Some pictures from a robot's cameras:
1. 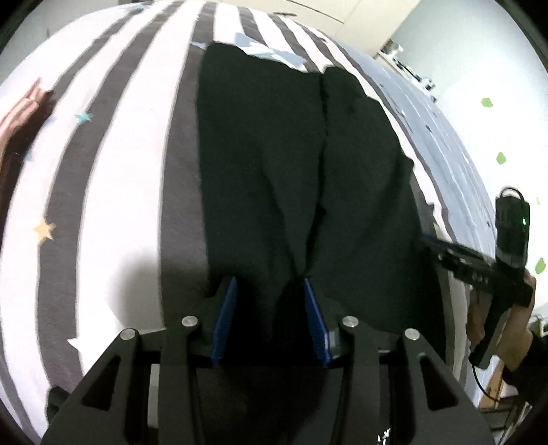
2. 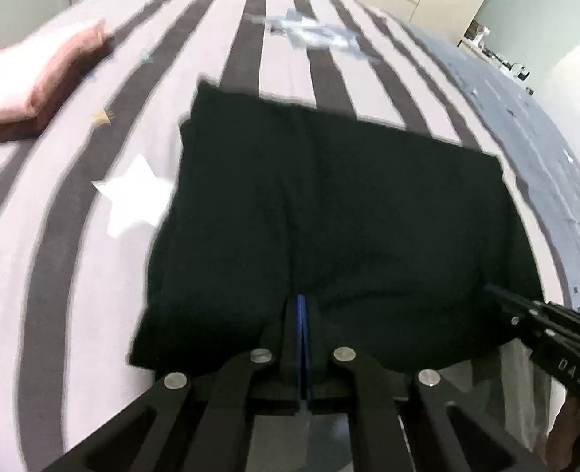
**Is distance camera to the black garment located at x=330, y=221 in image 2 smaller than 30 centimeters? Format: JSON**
{"estimate": true}

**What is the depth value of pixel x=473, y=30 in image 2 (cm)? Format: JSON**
{"estimate_cm": 109.3}

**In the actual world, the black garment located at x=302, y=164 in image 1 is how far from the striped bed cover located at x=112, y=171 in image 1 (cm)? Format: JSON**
{"estimate_cm": 17.8}

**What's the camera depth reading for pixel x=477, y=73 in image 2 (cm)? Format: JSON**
{"estimate_cm": 56.4}

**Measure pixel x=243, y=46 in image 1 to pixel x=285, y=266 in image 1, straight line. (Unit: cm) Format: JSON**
{"estimate_cm": 39.5}

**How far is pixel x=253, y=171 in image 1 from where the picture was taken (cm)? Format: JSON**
{"estimate_cm": 18.1}

